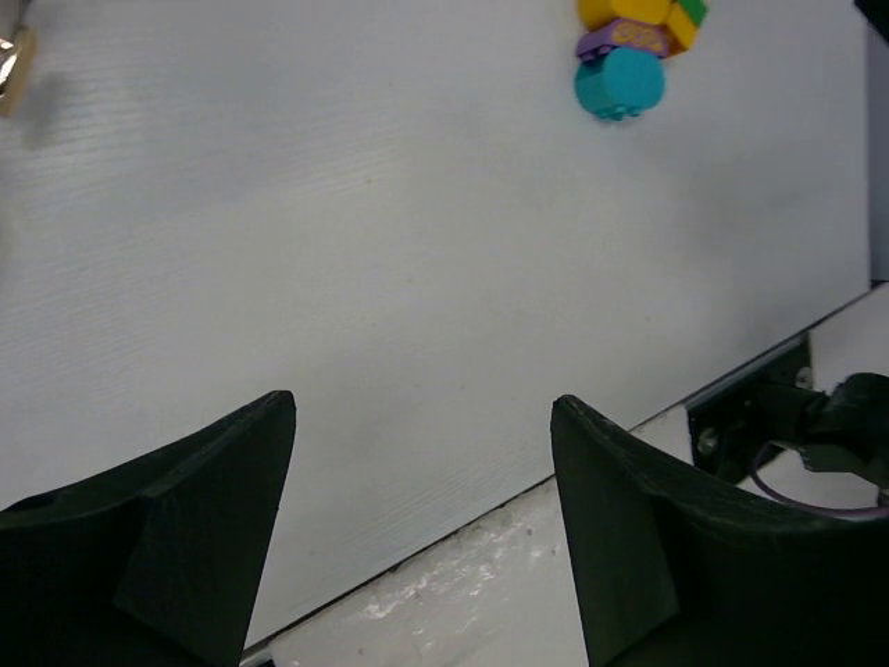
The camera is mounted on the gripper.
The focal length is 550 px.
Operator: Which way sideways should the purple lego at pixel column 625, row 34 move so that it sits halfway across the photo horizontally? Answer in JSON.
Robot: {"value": "left"}
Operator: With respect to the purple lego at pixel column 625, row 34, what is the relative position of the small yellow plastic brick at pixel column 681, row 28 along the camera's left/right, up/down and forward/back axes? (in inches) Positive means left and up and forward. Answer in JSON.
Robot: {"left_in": -2, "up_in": 1, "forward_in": 1}
